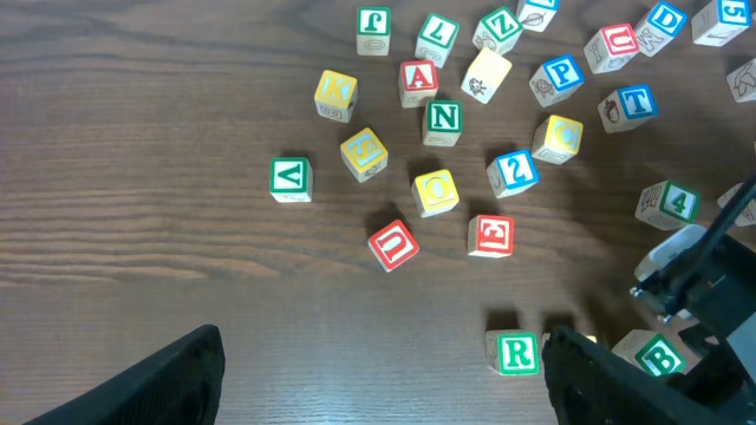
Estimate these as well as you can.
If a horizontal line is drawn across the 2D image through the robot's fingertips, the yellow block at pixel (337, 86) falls above it.
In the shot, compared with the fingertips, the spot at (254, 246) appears higher.
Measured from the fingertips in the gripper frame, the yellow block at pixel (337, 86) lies 3.7 cm to the left, 2.5 cm up and 27.1 cm forward.
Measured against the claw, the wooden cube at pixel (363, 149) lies left.
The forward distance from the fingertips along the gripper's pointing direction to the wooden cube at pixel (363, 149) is 23.7 cm.
